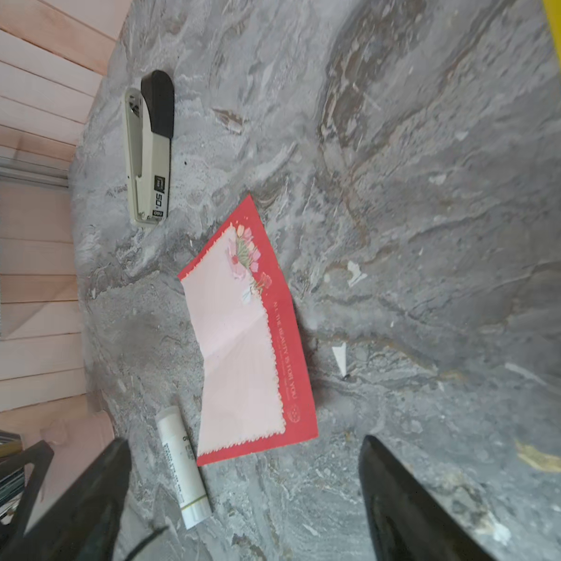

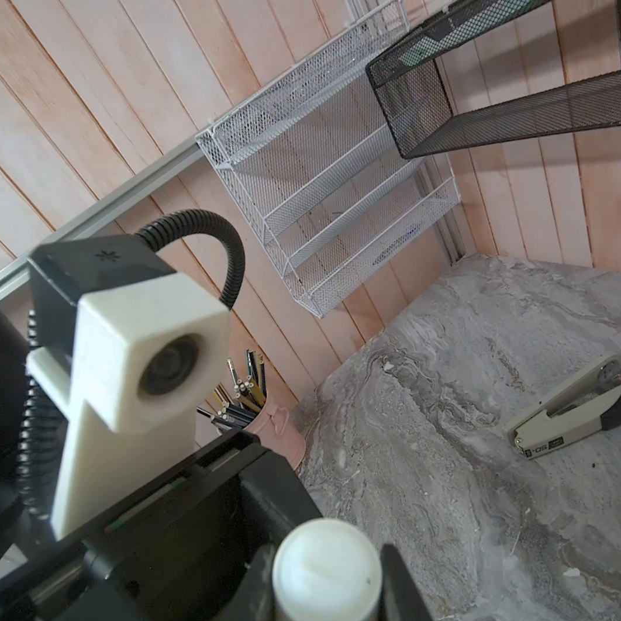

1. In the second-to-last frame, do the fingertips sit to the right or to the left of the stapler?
Right.
